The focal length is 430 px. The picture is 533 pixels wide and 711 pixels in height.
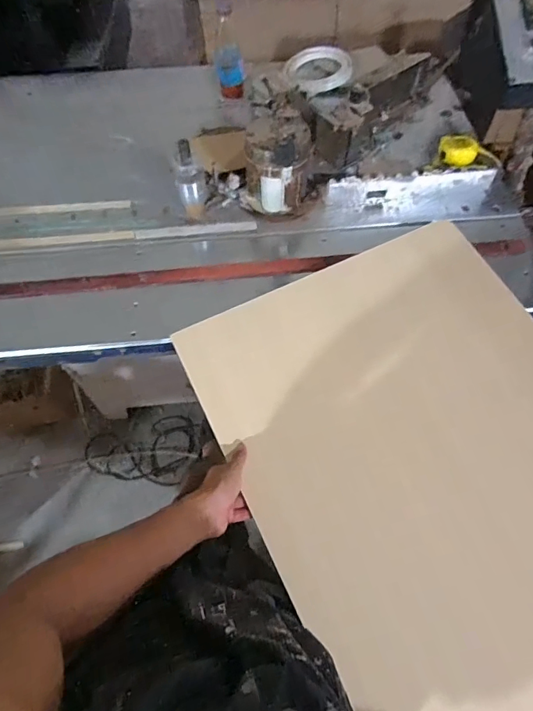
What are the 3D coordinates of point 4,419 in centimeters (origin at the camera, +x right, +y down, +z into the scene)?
(-82.8, 20.3, 137.0)

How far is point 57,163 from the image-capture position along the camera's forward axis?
3.444ft

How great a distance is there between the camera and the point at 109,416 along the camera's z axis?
4.790ft

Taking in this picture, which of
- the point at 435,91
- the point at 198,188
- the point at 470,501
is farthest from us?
the point at 435,91

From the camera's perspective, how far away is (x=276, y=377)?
0.67 metres

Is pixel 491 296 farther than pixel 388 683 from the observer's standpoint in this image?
Yes

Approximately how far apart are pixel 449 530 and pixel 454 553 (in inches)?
1.10

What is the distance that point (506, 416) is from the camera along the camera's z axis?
26.19 inches

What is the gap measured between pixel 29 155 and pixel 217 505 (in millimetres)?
952

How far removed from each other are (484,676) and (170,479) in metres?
1.04

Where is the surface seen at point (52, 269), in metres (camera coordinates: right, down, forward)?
(-0.430, -0.172, 0.870)

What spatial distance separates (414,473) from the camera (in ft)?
2.05

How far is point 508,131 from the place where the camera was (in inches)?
38.10

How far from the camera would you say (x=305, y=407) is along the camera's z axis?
65.5 cm

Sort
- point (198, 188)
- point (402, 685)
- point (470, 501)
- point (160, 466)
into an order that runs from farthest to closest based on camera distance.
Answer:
point (160, 466), point (198, 188), point (470, 501), point (402, 685)

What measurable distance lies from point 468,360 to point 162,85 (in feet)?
3.12

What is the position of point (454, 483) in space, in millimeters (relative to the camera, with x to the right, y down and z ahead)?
(271, 185, 625)

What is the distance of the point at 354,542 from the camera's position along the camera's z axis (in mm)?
603

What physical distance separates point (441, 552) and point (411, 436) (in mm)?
159

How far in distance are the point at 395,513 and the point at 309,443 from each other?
0.15 metres

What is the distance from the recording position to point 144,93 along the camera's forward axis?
1.06 meters

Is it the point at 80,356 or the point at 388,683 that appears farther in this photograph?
the point at 80,356

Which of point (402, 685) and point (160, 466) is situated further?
point (160, 466)
